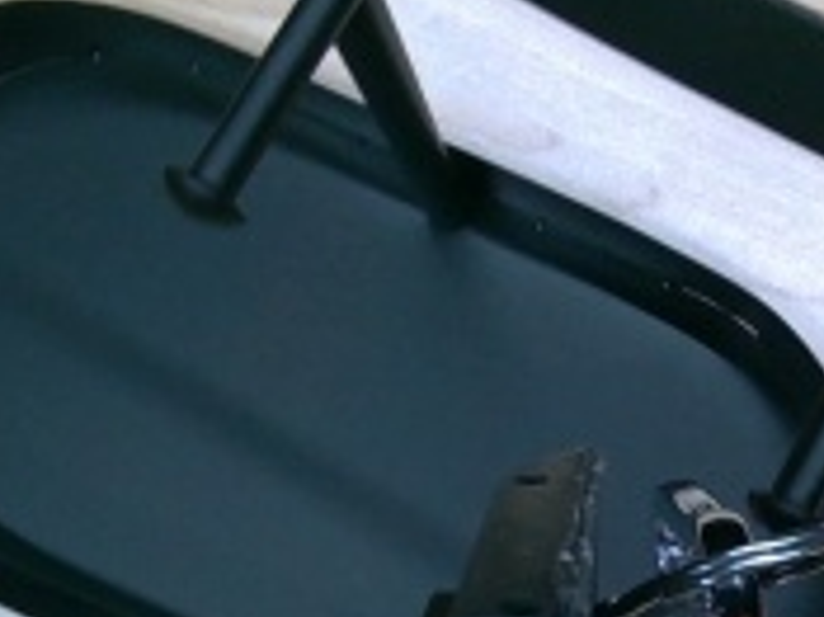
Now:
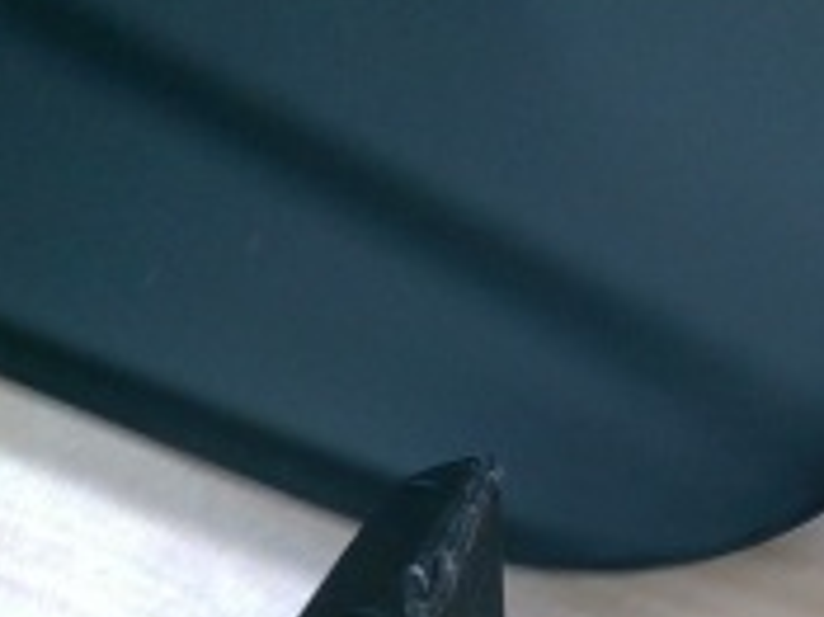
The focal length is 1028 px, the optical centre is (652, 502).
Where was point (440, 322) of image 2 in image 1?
out of view
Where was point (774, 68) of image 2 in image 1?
[703, 471]
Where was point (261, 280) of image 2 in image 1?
[359, 602]
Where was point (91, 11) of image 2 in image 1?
[247, 413]
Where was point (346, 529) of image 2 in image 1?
out of view
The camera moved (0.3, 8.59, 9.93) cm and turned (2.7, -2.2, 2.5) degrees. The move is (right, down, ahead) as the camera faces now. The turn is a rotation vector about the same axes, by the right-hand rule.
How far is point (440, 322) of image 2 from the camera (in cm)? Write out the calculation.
Match in image 1: out of view, so can't triangulate
Depth by eye ≈ 18.8 cm
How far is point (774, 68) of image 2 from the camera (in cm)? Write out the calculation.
Match in image 1: (703, 471)
Lens distortion: small
Without the rotation = (703, 471) rotated by (-2.7, 2.2, -2.5) degrees = (742, 516)
Disparity in y = 516 - 68 = 448 px
Pixels from centre = 516 - 502 = 14 px
Depth = (focal length × move down - pixels from centre × move ahead) / disparity = (1028 × 8.59 - 14 × 9.93) / 448 = (8830.52 - 139.02) / 448 = 8691.5 / 448 = 19.4 cm
